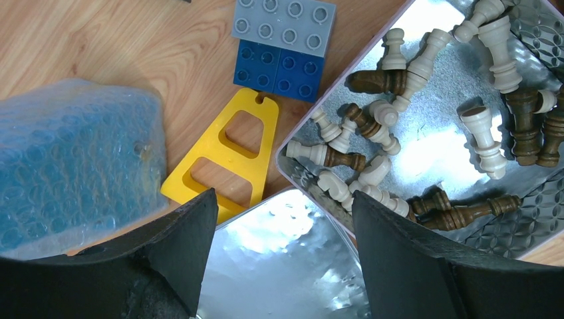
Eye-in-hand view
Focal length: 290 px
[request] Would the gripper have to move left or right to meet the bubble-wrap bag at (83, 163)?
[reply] Left.
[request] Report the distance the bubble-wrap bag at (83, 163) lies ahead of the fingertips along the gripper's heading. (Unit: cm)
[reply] 3.1 centimeters.
